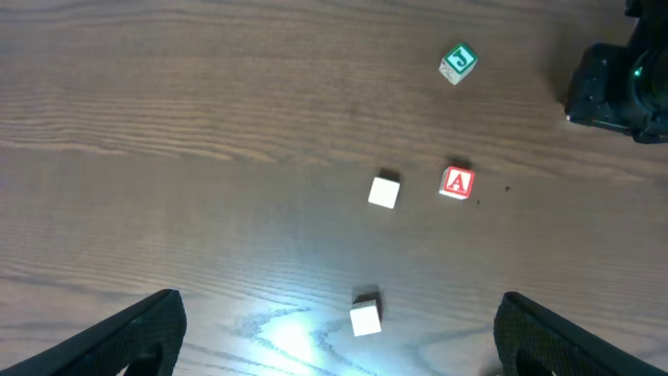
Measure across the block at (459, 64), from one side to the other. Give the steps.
Actual size: about 3.3 cm
Opposite edges: (448, 53), (468, 73)
Apparent size = sqrt((468 - 448)^2 + (73 - 53)^2) = 28 px
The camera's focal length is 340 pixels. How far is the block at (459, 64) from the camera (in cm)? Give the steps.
Depth = focal length * actual size / apparent size = 340 * 3.3 / 28 = 40.1 cm
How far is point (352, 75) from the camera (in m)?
0.445
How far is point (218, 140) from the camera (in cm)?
46.0
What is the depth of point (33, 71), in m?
0.509
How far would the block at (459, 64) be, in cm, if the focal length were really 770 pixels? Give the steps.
Depth = focal length * actual size / apparent size = 770 * 3.3 / 28 = 90.8 cm
